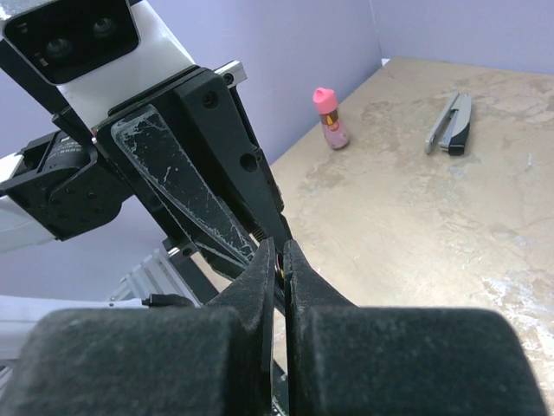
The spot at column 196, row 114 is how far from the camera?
14.8 cm.

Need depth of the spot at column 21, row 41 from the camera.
11.5 cm.

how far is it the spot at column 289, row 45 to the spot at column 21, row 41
67.9 cm.

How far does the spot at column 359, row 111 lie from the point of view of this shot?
77.5 cm.

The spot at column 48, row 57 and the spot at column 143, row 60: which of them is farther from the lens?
The spot at column 143, row 60.

